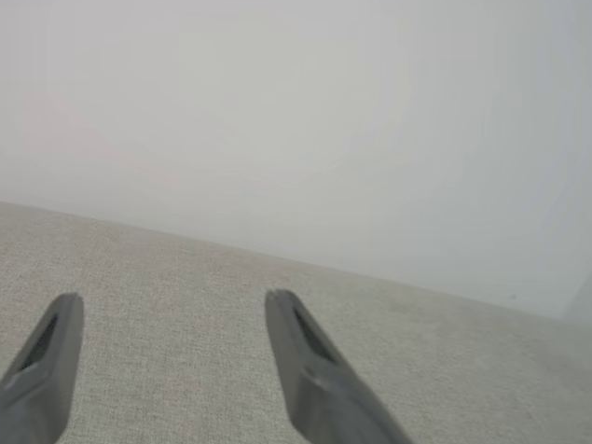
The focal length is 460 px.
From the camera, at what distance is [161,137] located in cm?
62.4

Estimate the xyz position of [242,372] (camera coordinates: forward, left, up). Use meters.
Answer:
(0.319, 0.036, -0.104)

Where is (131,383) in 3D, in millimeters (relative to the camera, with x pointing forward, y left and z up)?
(276, 102, -103)

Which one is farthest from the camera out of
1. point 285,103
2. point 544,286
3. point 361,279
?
point 544,286

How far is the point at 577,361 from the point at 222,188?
0.447 metres

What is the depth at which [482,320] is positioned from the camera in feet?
1.645

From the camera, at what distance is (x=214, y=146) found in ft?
2.134

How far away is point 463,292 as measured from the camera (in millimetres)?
865

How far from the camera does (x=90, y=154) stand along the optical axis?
60.6 cm

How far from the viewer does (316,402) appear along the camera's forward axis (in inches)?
3.03

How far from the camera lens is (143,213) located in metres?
0.660

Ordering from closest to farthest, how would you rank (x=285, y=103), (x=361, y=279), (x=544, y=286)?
(x=361, y=279)
(x=285, y=103)
(x=544, y=286)

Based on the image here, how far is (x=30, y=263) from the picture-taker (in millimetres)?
360

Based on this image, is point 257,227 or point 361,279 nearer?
point 361,279

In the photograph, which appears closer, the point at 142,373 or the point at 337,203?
the point at 142,373

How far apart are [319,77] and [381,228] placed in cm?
26.1

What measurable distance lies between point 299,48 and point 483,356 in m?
0.422

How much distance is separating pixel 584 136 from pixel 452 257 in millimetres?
254

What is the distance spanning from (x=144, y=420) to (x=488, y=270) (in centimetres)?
72.5

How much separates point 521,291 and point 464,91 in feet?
1.258

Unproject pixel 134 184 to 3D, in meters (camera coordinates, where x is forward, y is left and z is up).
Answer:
(0.640, 0.232, 0.058)

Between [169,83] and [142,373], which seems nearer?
[142,373]

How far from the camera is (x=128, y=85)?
584 millimetres
